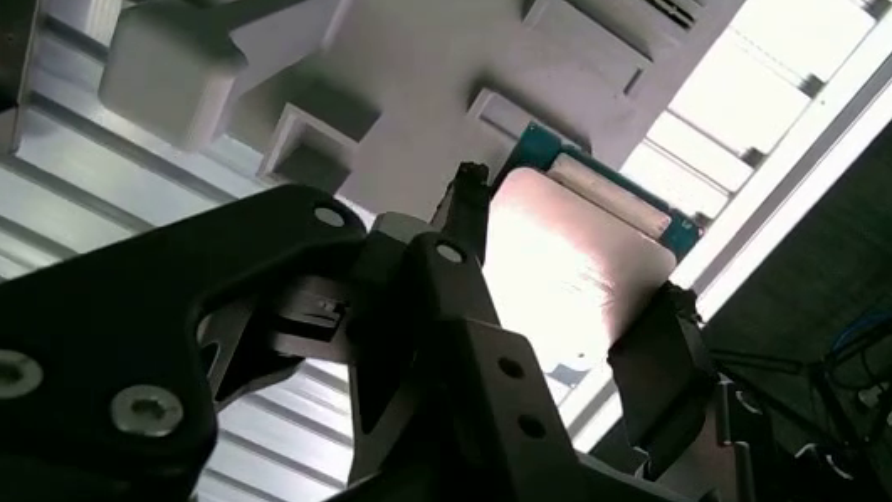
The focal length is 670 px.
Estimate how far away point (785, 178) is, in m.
0.323
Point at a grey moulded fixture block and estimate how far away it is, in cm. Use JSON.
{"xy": [597, 47], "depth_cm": 27.7}
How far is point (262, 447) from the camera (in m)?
0.435
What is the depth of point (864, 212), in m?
1.214
